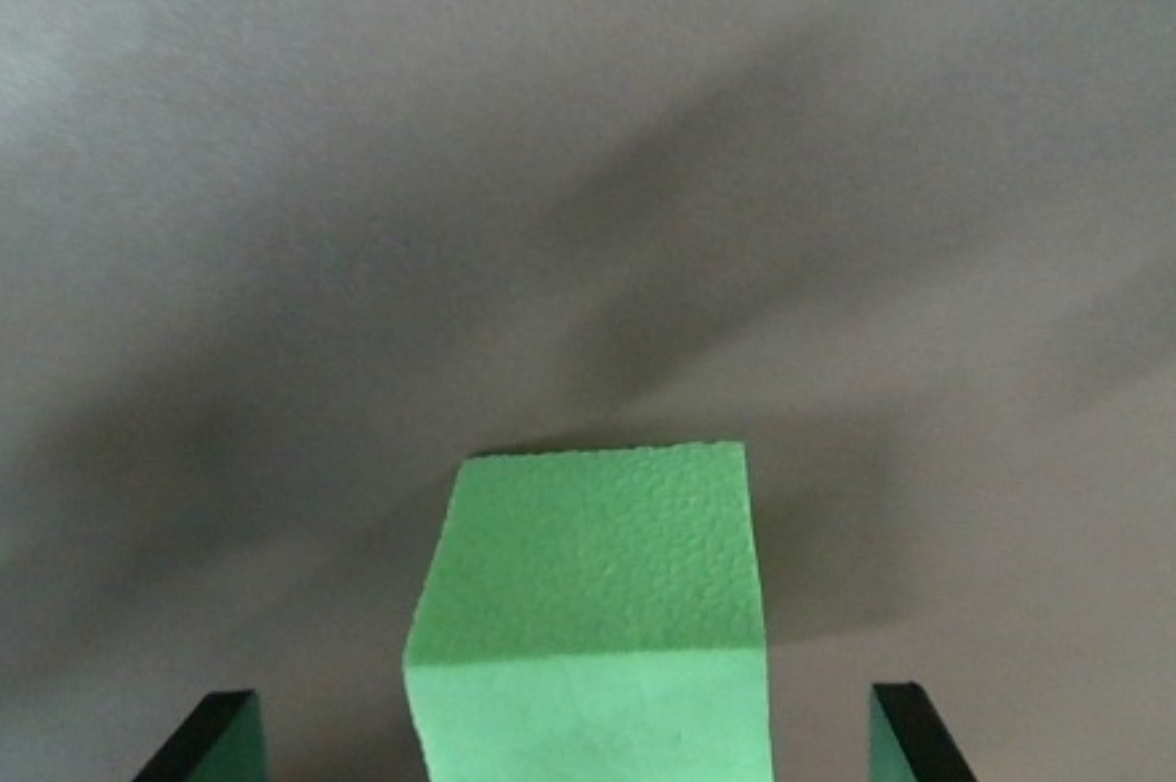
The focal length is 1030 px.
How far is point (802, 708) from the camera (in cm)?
25.6
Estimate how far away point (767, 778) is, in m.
0.17
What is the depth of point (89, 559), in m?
0.24
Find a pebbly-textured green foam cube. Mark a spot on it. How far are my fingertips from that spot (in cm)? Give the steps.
Where the fingertips would meet: at (572, 700), depth ≈ 16.4 cm
Pebbly-textured green foam cube: at (589, 655), depth ≈ 16.6 cm
Ahead = object depth − fingertip depth = 16.6 − 16.4 = 0.2 cm
Right of the fingertips ≈ 0.3 cm
Down from the fingertips ≈ -0.6 cm
Distance = √(ahead² + right² + down²) = √(0.2² + 0.3² + (-0.6)²) = 0.7 cm
